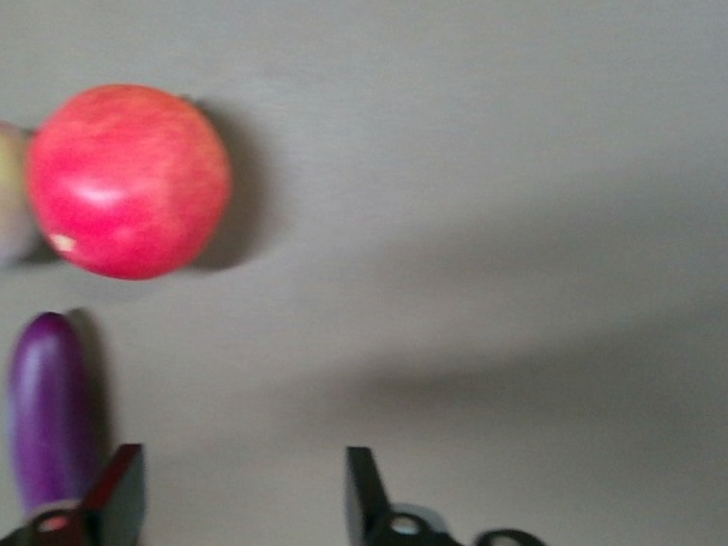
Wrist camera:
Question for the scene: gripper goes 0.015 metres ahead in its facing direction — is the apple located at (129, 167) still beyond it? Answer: Yes
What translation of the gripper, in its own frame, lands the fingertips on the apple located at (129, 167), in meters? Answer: left 0.043, up 0.093 and forward 0.037
